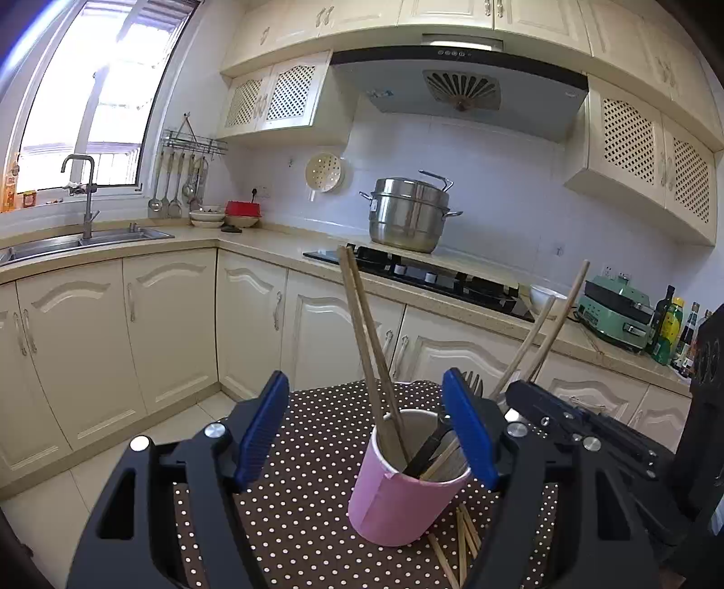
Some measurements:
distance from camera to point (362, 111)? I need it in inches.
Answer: 46.7 in
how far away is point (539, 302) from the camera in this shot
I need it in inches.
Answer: 28.8 in
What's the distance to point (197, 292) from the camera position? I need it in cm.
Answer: 96.8 cm
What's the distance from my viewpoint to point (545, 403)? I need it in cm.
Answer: 12.0 cm
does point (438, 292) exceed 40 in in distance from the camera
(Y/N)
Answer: N
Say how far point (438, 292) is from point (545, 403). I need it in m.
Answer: 0.638 m
